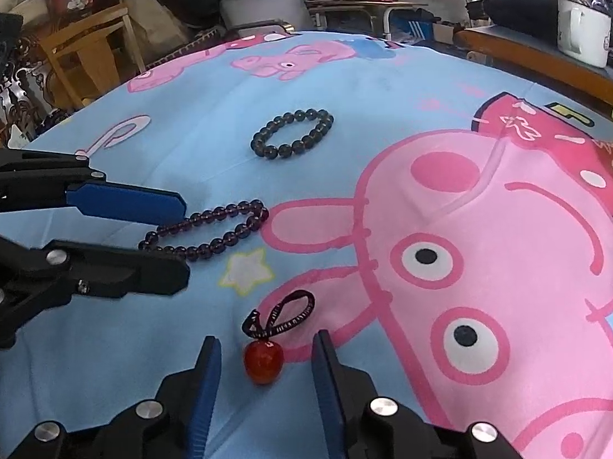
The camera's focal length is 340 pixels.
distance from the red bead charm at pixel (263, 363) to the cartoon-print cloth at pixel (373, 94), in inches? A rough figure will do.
approximately 11 in
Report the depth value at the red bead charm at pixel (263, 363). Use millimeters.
approximately 118 mm
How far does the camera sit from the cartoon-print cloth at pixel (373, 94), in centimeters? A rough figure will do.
approximately 28 cm
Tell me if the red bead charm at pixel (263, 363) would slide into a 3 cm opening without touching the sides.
yes
